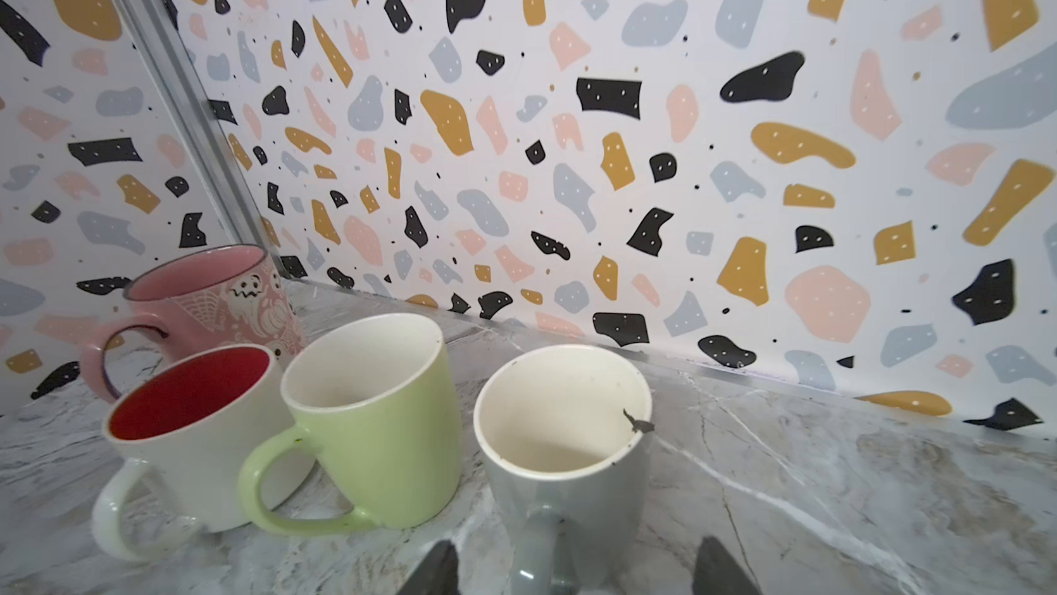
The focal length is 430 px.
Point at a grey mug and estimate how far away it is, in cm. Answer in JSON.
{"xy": [562, 411], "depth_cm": 22.8}
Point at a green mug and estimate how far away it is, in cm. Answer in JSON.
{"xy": [398, 403], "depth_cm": 21.0}
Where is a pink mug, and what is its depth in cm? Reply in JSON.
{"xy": [208, 300], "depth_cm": 28.6}
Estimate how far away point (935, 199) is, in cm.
27.2
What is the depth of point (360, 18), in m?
0.381
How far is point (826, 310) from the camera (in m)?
0.331
